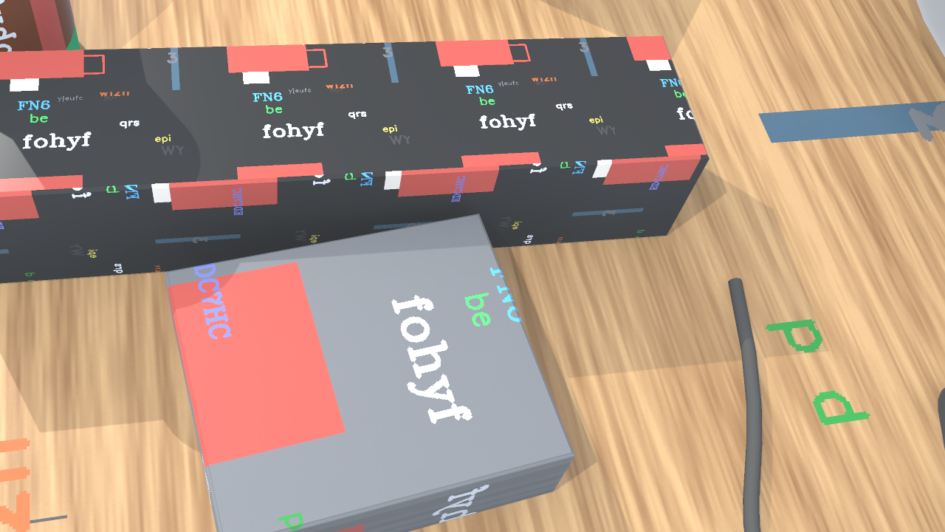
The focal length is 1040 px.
| estimated depth of the spot at (707, 137) | 33.1 cm |
| the box at pixel (364, 383) distance from viewpoint | 23.8 cm |
| the spot at (919, 336) distance from lens | 30.2 cm |
| the spot at (658, 473) distance from lens | 26.5 cm |
| the spot at (887, 140) distance from viewpoint | 34.3 cm |
| the spot at (468, 484) distance from lens | 23.0 cm |
